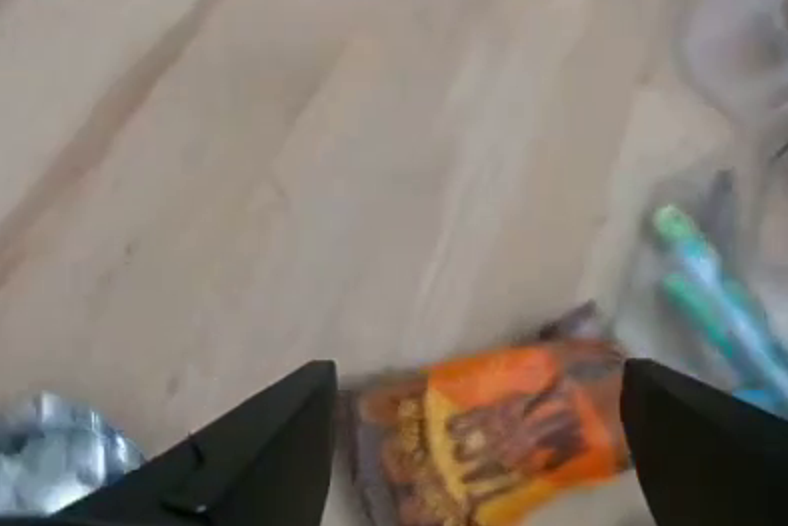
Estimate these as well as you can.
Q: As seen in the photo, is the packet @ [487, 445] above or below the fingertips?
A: The packet @ [487, 445] appears below the fingertips in the photo.
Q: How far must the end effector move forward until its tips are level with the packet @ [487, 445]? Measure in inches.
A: 3.6 in.
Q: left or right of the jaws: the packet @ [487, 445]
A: Hmm, right.
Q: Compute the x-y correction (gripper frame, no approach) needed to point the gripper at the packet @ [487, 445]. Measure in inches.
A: Shift 0.6 in to the right and 3.0 in down.
